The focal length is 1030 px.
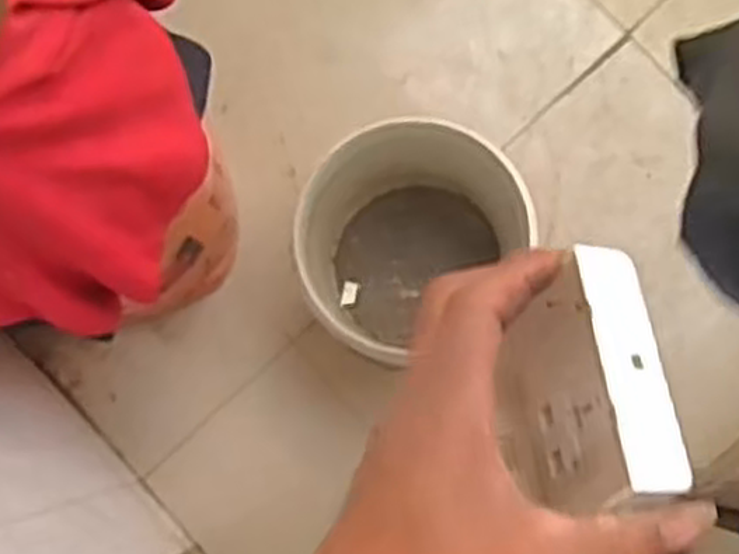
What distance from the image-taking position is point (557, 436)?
378mm

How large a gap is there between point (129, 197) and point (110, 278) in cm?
10.7

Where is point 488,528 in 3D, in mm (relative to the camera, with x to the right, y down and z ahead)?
(37, 81, 321)

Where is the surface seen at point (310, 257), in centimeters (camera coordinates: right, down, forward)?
(-7.2, -1.9, 123.3)

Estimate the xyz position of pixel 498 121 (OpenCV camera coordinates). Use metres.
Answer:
(0.179, -0.212, 1.492)

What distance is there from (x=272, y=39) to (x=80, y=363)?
1.773 ft

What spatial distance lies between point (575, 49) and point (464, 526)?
4.130 feet

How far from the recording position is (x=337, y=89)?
149.5 cm

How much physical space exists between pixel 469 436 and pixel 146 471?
1.16 m

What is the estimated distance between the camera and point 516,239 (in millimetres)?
1190

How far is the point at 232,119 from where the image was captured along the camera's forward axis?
1.48 meters

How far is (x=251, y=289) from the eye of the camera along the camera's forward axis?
1.45m

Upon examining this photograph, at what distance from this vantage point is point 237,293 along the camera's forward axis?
144.6 cm

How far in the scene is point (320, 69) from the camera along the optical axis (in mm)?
1506

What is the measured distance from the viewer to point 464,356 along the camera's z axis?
0.34 meters

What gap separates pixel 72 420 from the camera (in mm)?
1342
